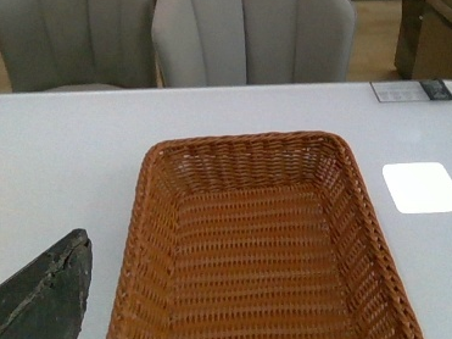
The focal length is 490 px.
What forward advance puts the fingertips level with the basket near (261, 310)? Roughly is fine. 24 centimeters
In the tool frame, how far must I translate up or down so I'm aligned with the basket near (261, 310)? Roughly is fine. 31 centimeters down
